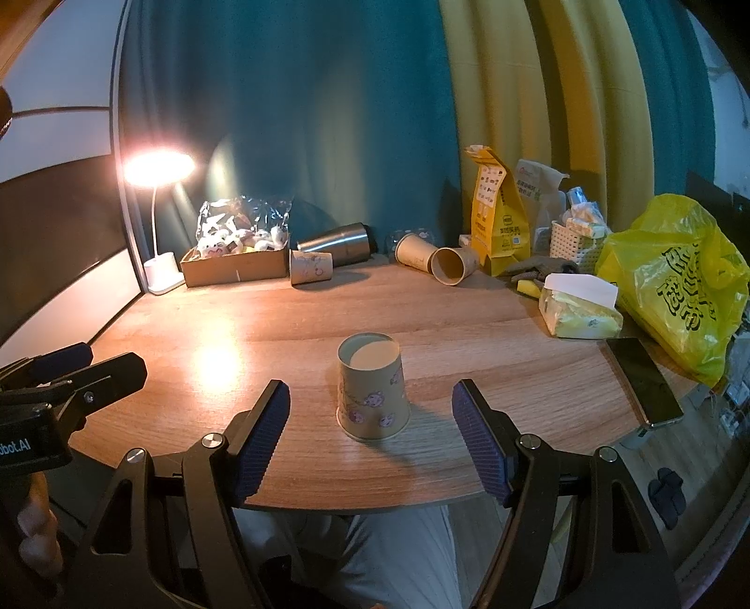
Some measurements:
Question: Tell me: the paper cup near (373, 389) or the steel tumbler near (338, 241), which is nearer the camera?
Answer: The paper cup.

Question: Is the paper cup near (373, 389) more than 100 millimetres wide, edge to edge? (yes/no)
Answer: No.

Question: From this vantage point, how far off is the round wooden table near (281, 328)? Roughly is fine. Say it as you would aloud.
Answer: Four hundred thirty millimetres.

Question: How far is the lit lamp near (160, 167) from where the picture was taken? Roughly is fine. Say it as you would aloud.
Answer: Four hundred eighty-two millimetres.

